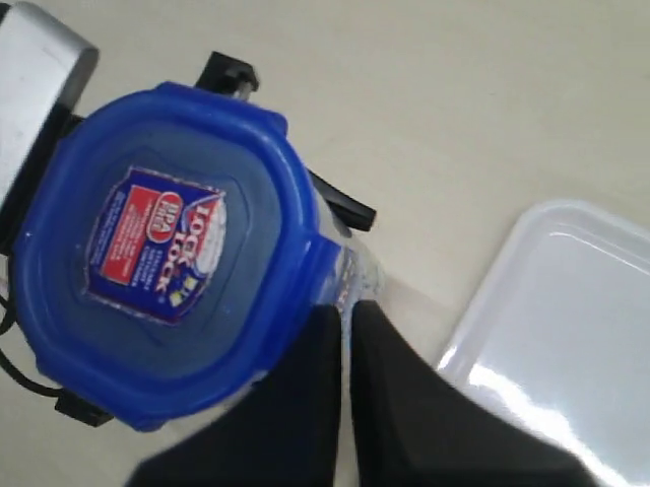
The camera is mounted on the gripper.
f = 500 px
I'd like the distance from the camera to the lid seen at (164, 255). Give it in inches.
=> about 4.7 inches
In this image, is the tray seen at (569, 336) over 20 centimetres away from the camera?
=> yes
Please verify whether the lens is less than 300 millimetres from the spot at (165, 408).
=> yes
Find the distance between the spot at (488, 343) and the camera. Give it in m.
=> about 0.291 metres
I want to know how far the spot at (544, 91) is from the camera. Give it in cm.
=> about 33.5 centimetres
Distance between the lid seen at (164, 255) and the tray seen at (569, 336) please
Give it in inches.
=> about 9.7 inches
